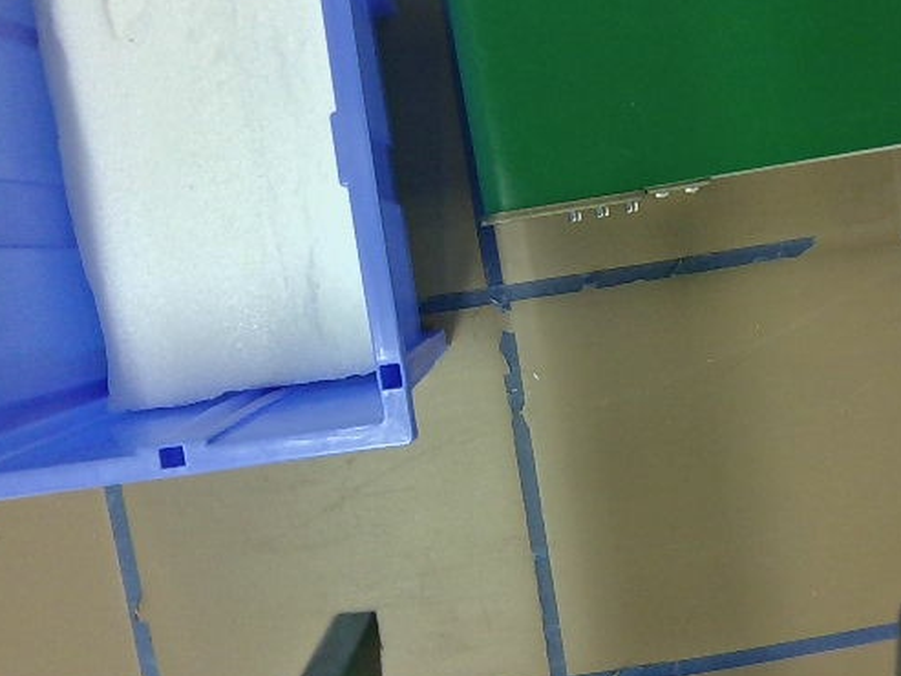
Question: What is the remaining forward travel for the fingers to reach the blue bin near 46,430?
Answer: Around 24.9 cm to go.

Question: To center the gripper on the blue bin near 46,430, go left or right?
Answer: Left, as far as I can tell.

